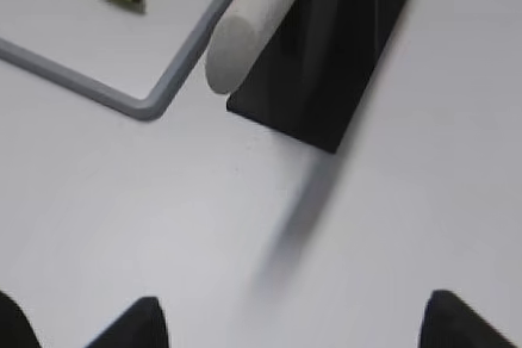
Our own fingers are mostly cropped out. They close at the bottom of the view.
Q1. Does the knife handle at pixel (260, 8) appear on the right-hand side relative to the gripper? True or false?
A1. False

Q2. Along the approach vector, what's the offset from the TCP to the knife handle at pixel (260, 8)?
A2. 0.136 meters

